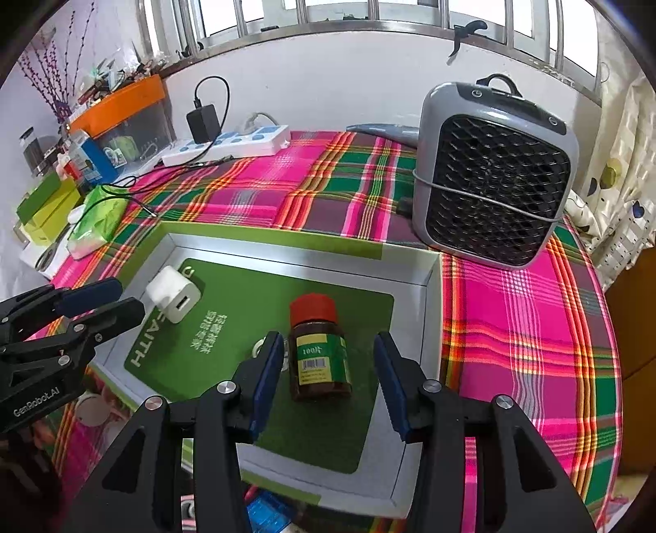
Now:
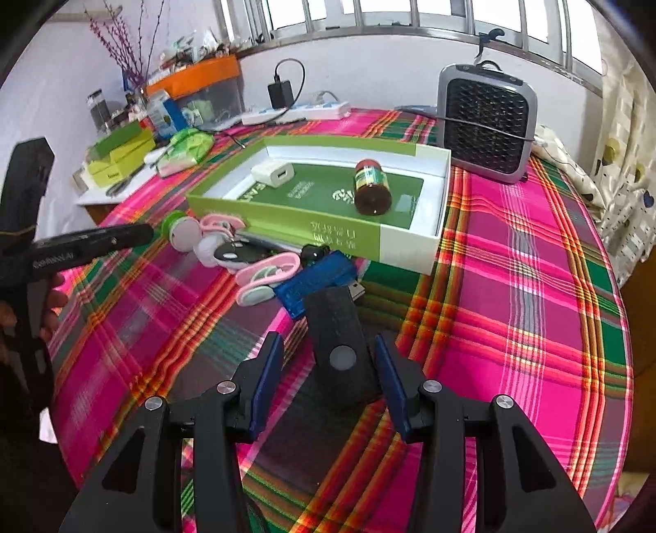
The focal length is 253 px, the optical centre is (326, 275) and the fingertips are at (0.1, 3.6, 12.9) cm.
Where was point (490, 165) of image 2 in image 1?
[496, 256]
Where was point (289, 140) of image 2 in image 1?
[195, 227]
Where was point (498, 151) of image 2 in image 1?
[511, 239]
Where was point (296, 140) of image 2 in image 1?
[204, 228]
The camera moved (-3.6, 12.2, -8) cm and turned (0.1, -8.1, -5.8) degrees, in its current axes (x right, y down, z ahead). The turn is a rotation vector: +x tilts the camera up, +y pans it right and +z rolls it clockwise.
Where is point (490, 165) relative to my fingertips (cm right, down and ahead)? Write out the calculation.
Same point in image 1: (496, 256)
Lens distortion: too large to triangulate
Depth by eye ≈ 21.7 cm
Right of the camera ≈ 18.2 cm
Down from the camera ≈ -12.2 cm
From the fingertips = (right, down, depth) − fingertips = (18.2, -12.2, 21.7) − (0.1, 3.6, 12.9) = (18.1, -15.8, 8.8) cm
Between the fingers? no
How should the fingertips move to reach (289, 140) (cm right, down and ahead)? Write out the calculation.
Same point in image 1: (195, 227)
Lens distortion: too large to triangulate
Depth by eye ≈ 28.7 cm
Right of the camera ≈ -4.7 cm
Down from the camera ≈ -17.1 cm
From the fingertips = (right, down, depth) − fingertips = (-4.7, -17.1, 28.7) − (0.1, 3.6, 12.9) = (-4.8, -20.7, 15.8) cm
Between the fingers? no
